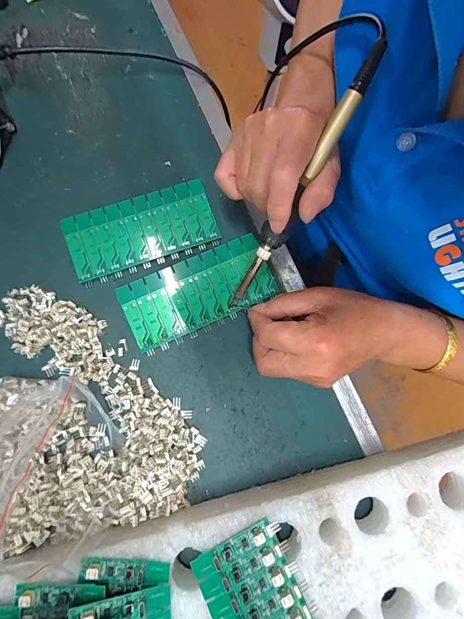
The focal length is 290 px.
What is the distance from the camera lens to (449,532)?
0.219 metres

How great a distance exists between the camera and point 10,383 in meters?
0.244

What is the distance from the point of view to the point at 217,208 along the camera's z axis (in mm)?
300

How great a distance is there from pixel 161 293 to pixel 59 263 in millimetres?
107

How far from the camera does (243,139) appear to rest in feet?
0.726

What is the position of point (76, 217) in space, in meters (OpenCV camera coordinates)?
(-0.147, -0.087, 0.275)

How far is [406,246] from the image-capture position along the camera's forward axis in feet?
0.795

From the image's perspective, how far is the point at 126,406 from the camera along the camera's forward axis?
0.827 ft

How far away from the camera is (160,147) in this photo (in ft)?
1.010

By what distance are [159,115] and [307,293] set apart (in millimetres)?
253

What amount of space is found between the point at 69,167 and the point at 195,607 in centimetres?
39.2

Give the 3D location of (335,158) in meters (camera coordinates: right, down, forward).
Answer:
(0.080, -0.116, 0.224)

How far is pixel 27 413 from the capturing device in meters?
0.243

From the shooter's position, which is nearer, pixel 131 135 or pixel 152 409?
pixel 152 409

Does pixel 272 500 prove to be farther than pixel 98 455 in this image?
No

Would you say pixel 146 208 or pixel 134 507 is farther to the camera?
pixel 146 208

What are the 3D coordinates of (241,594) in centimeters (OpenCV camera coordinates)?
(0.6, 19.9, 20.4)

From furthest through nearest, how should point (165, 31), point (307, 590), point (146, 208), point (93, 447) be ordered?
point (165, 31)
point (146, 208)
point (93, 447)
point (307, 590)

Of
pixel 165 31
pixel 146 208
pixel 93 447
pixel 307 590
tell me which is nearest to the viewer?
pixel 307 590

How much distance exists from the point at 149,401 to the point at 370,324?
0.636ft

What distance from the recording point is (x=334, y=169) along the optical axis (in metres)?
0.223

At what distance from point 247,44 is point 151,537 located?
169.0 cm

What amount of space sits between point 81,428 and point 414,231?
12.45 inches
